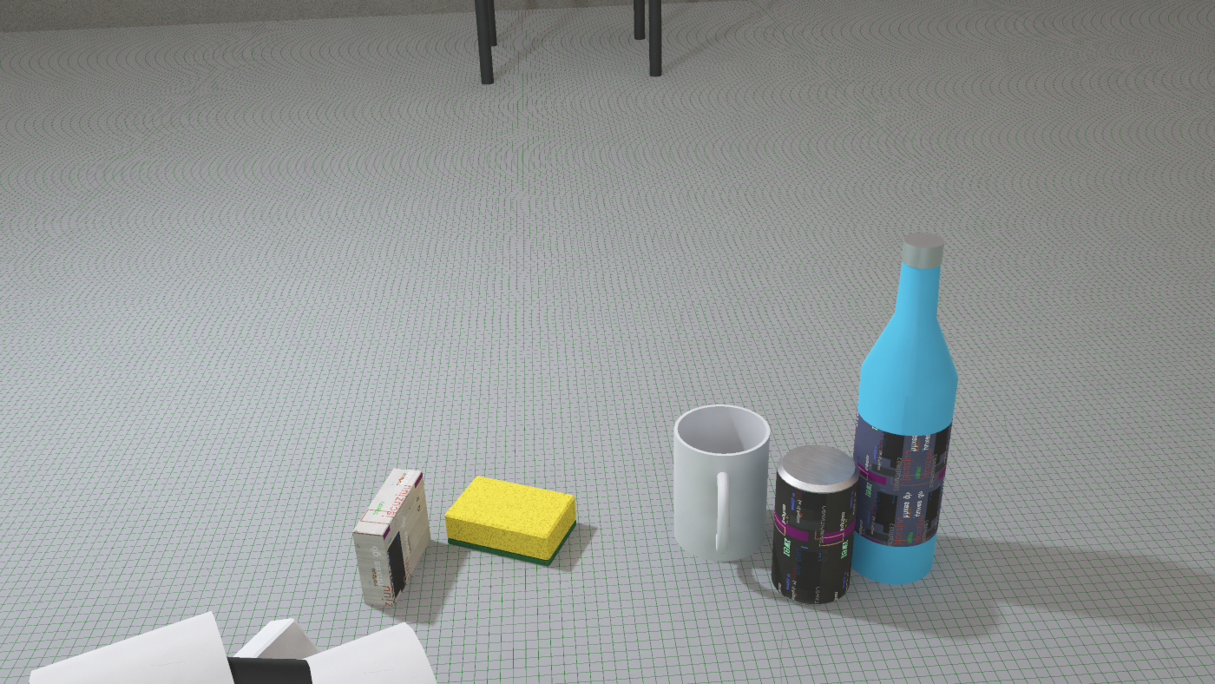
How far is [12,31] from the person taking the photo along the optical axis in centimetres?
313.5

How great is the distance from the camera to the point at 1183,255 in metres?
1.525

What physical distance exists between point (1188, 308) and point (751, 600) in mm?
804

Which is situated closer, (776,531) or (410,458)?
(776,531)

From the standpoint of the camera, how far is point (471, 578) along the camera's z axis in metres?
0.961

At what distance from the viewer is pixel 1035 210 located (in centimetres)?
169.1

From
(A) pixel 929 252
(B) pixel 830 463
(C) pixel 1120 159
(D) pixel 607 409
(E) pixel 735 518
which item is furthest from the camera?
(C) pixel 1120 159

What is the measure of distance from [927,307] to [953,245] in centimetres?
79.0

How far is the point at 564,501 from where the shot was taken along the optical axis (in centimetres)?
100.1

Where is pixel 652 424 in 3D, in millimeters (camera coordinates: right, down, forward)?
(48, 88, 1177)

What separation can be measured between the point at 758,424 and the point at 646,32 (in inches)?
83.05

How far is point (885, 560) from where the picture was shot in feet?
3.046

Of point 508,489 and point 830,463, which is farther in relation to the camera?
point 508,489

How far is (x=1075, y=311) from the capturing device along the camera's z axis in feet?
4.541

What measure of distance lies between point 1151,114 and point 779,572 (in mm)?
1629

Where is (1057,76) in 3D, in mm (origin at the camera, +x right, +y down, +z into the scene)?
(975, -574, 2379)

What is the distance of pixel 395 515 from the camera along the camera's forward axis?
919mm
